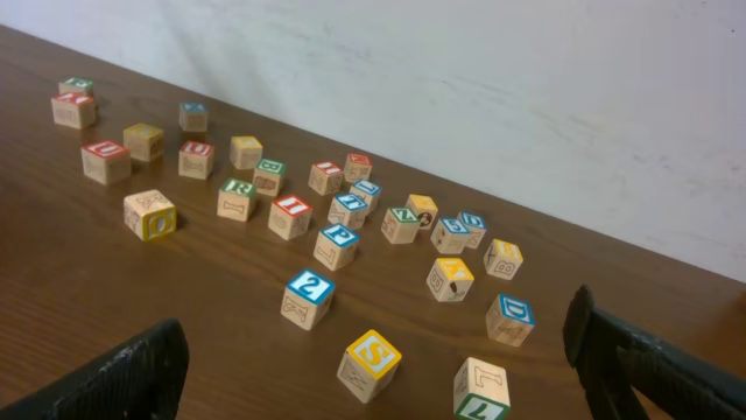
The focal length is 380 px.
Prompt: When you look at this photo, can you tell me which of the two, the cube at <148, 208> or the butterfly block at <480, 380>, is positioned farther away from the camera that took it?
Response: cube

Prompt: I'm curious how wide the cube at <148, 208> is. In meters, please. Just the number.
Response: 0.043

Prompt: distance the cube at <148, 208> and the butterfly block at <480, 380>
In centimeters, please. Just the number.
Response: 29.6

